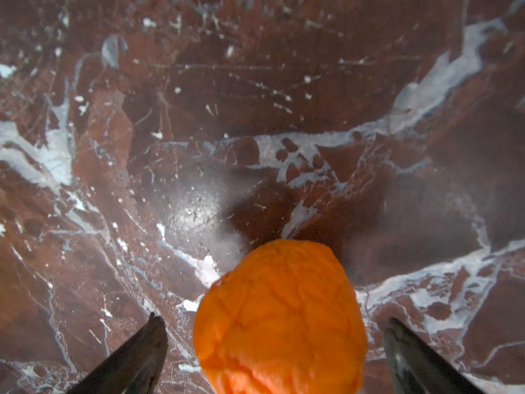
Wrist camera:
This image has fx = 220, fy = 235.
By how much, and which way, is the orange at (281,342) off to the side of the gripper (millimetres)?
2 to the right
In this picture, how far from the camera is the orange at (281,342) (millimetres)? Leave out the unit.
67
